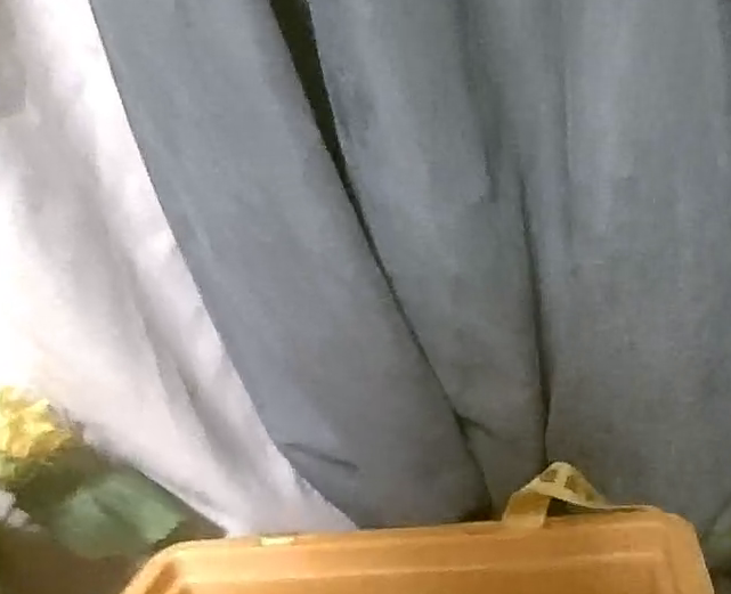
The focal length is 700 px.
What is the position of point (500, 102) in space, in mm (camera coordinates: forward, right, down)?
(380, 69, -112)

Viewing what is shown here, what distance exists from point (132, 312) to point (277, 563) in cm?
19.1

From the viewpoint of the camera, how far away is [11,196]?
392 millimetres

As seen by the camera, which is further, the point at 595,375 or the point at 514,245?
the point at 514,245

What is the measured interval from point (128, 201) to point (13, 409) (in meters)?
0.161

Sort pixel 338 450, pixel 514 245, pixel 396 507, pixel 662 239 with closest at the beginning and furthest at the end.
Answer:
1. pixel 662 239
2. pixel 514 245
3. pixel 396 507
4. pixel 338 450

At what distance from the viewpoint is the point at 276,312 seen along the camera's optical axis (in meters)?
0.403

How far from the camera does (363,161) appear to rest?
0.372 metres

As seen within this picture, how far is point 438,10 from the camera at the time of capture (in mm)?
353

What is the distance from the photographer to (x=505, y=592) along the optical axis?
32.1 cm

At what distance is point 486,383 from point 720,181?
7.00 inches

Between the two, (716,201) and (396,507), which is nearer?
(716,201)

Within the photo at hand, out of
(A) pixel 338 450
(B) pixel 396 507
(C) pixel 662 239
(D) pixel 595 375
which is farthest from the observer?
(A) pixel 338 450

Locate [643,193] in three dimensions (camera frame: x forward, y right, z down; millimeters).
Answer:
(308, 124, -53)

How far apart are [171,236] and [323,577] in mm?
259

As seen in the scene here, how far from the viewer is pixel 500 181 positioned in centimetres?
38.2

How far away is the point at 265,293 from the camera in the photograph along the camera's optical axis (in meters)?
0.400

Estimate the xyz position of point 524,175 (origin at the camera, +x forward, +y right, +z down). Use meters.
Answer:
(0.385, 0.085, -0.071)

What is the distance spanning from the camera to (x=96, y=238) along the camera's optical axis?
43.6 cm

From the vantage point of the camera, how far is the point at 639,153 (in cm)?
30.4

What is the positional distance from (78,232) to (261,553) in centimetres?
23.3

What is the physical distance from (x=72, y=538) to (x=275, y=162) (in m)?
0.240

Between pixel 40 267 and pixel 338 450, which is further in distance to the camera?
pixel 338 450
